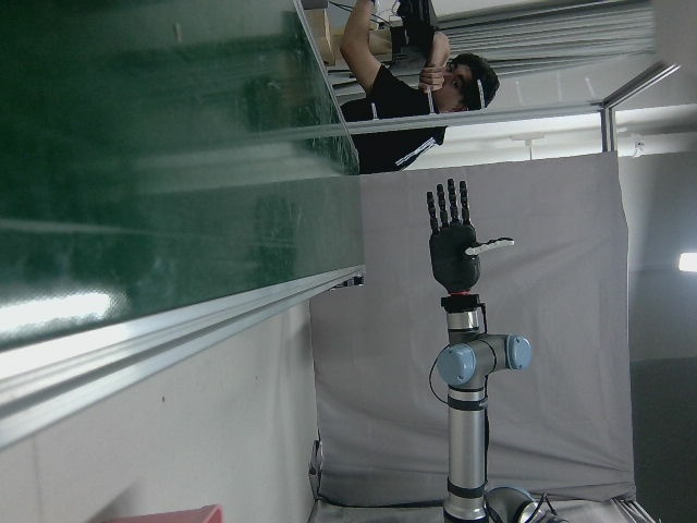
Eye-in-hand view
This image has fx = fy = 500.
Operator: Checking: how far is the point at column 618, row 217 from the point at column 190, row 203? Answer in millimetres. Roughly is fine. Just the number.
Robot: 1516
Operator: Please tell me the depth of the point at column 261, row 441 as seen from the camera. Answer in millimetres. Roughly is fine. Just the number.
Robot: 947
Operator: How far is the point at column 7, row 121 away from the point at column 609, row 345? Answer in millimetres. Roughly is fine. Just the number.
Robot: 1602
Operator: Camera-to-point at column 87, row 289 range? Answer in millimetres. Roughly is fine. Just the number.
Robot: 123
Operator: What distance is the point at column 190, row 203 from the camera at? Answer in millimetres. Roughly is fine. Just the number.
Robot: 187
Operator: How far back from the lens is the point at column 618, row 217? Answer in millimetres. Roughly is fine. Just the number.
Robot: 1449
